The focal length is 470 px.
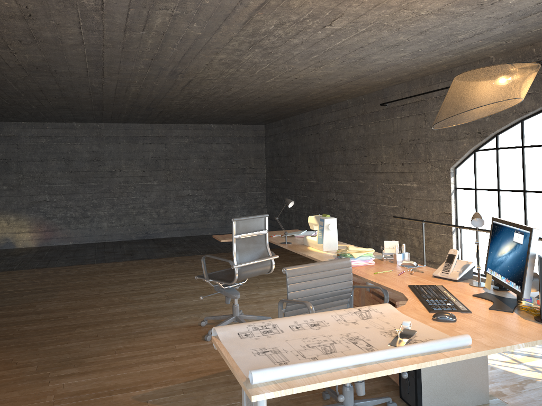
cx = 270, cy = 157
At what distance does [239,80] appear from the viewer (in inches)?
227

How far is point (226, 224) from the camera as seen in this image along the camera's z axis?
437 inches

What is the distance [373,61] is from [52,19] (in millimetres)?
3037

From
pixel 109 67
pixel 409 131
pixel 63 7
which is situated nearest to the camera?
pixel 63 7

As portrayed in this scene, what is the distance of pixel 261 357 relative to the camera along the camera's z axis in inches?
65.7

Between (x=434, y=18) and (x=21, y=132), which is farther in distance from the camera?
(x=21, y=132)

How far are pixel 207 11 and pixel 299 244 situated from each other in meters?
2.12

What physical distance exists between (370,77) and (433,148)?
1148 mm

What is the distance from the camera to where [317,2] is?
3121 mm

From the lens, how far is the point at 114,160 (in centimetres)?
1028

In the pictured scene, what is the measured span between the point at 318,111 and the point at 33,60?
519cm

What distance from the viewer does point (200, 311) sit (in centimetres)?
470

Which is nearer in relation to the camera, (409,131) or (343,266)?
(343,266)

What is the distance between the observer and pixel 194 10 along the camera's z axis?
127 inches

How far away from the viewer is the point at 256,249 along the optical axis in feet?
13.3

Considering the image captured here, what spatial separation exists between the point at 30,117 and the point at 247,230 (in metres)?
6.77

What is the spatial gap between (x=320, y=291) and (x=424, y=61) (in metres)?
3.14

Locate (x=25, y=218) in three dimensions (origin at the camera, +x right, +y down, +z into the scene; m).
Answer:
(-5.07, 1.25, 9.66)

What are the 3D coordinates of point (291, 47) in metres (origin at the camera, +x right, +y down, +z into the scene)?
(0.19, -1.00, 4.26)

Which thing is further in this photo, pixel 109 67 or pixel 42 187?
pixel 42 187

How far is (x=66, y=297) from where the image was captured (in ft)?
17.5

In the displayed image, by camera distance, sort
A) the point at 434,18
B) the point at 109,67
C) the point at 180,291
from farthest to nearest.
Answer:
the point at 180,291
the point at 109,67
the point at 434,18

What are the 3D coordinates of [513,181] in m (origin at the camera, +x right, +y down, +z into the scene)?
(10.98, 1.09, 21.17)
